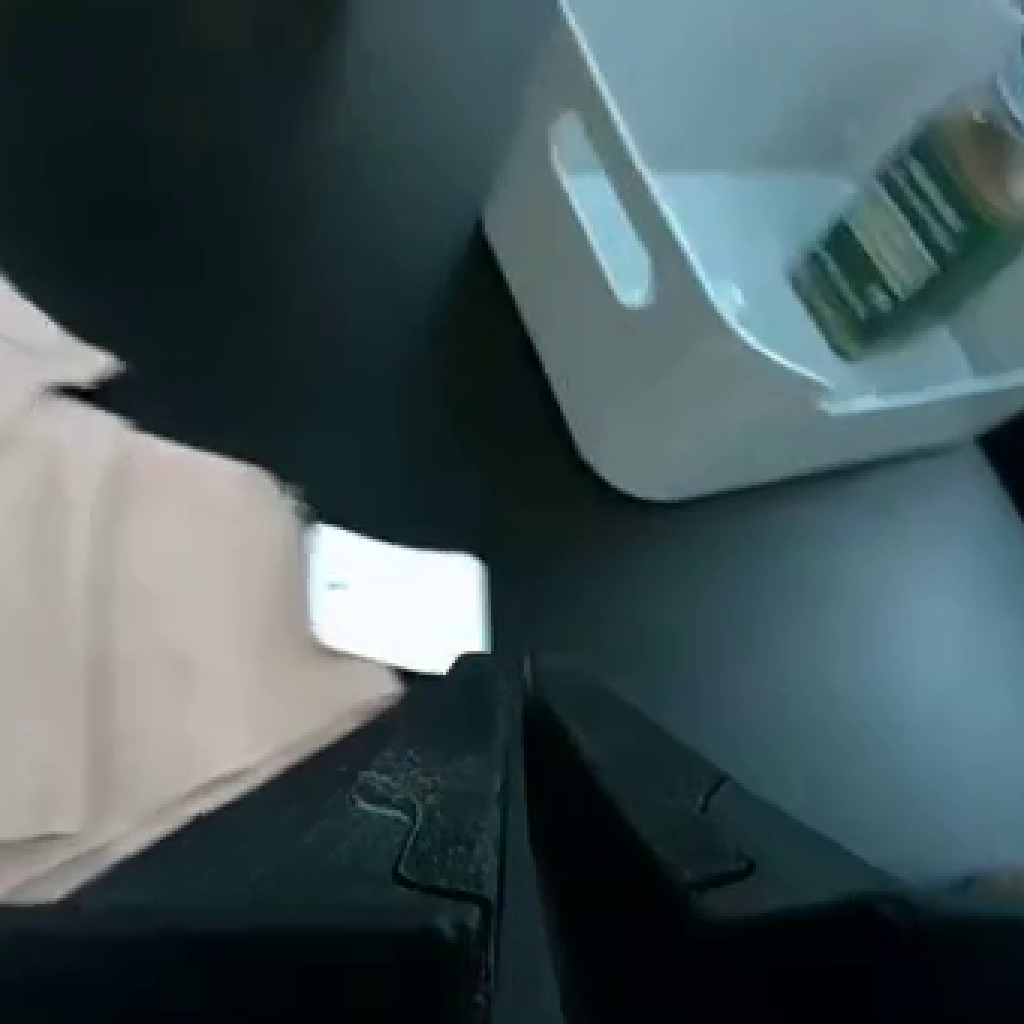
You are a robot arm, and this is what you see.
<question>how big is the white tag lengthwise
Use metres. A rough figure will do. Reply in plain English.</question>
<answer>0.05 meters end to end.</answer>
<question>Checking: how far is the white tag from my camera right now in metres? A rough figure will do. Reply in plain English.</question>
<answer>It's 0.25 meters away.</answer>
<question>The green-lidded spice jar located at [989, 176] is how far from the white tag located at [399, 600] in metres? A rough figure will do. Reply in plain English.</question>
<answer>I get 0.21 meters.</answer>
